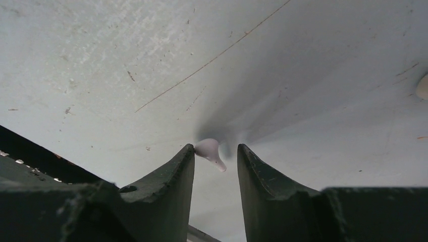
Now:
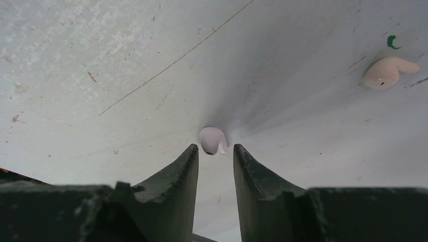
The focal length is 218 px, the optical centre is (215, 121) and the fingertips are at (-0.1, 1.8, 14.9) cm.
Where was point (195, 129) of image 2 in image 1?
[225, 132]
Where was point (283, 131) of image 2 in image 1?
[316, 142]
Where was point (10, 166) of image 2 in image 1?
[62, 153]
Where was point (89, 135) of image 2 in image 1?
[125, 131]
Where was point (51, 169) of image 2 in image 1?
[93, 159]
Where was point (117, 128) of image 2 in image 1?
[150, 125]
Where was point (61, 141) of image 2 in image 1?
[102, 134]
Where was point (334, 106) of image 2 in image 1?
[378, 119]
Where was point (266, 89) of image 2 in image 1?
[299, 95]
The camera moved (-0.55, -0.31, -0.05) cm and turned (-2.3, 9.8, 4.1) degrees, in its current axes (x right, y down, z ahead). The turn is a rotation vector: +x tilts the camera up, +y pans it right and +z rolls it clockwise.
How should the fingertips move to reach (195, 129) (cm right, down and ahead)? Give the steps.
In image 1: (225, 132)
Lens distortion: small
Without the rotation = (225, 132) rotated by (2.3, -9.8, -4.1) degrees = (188, 124)
Parallax in x = 188 − 195 = -7 px, too small to triangulate
Estimated depth ≈ 14.7 cm
Right of the camera = (x − centre x) × depth ÷ focal length = (195 − 215) × 14.7 ÷ 218 = -1.3 cm
Down from the camera = (y − centre y) × depth ÷ focal length = (129 − 121) × 14.7 ÷ 218 = 0.5 cm
Offset = (right, down, depth) − fingertips = (-1.3, 0.5, 14.7) − (-0.1, 1.8, 14.9) = (-1.2, -1.3, -0.2) cm
Between the fingers? maybe
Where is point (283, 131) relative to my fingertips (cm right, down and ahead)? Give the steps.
In image 1: (316, 142)
Lens distortion: small
Without the rotation = (316, 142) rotated by (2.3, -9.8, -4.1) degrees = (274, 127)
Parallax in x = 274 − 283 = -9 px, too small to triangulate
Estimated depth ≈ 15.8 cm
Right of the camera = (x − centre x) × depth ÷ focal length = (283 − 215) × 15.8 ÷ 218 = 4.9 cm
Down from the camera = (y − centre y) × depth ÷ focal length = (131 − 121) × 15.8 ÷ 218 = 0.7 cm
Offset = (right, down, depth) − fingertips = (4.9, 0.7, 15.8) − (-0.1, 1.8, 14.9) = (5.0, -1.1, 0.9) cm
Between the fingers? maybe
